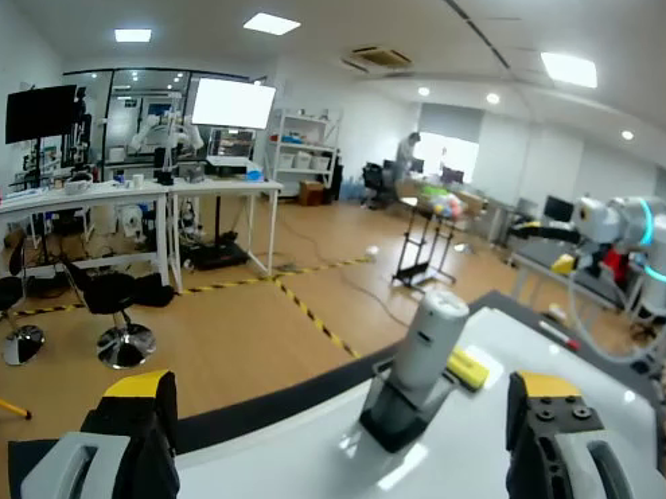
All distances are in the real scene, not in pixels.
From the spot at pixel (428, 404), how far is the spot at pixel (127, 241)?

approx. 3.02 meters

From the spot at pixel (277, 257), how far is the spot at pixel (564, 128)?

approx. 4.80 meters

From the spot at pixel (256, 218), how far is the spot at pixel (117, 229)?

approx. 1.80 meters

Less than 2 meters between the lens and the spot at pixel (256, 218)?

no

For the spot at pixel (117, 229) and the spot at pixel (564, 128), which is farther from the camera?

the spot at pixel (564, 128)

